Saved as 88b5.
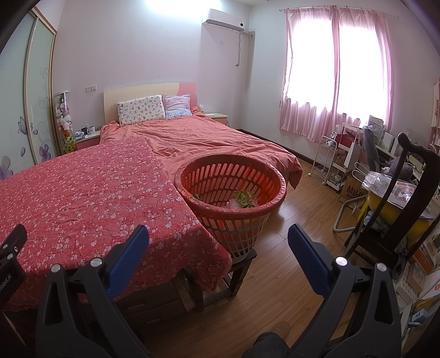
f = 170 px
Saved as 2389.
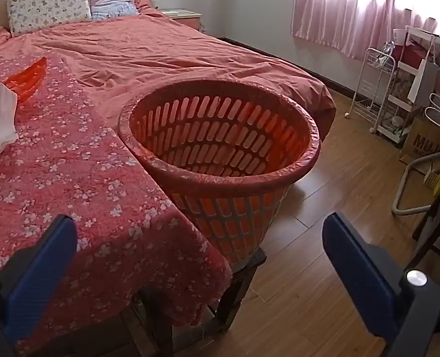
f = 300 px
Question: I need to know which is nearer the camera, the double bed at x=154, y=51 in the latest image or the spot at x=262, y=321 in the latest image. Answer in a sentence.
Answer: The closer one is the spot at x=262, y=321 in the latest image.

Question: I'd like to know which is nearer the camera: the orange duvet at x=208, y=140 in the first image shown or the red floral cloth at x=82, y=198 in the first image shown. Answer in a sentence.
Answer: That's the red floral cloth.

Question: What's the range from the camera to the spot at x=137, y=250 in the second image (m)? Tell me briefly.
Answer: About 0.24 meters.

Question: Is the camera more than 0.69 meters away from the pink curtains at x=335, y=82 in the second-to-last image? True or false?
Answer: true

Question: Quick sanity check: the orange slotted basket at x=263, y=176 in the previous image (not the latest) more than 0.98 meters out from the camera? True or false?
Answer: false

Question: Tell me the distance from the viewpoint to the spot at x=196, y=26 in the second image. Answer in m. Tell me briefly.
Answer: Roughly 2.59 meters.

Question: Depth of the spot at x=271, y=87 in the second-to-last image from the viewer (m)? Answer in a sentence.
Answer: I'd say 2.62 meters.

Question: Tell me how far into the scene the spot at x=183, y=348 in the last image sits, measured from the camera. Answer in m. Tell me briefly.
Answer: Somewhere near 0.81 meters.

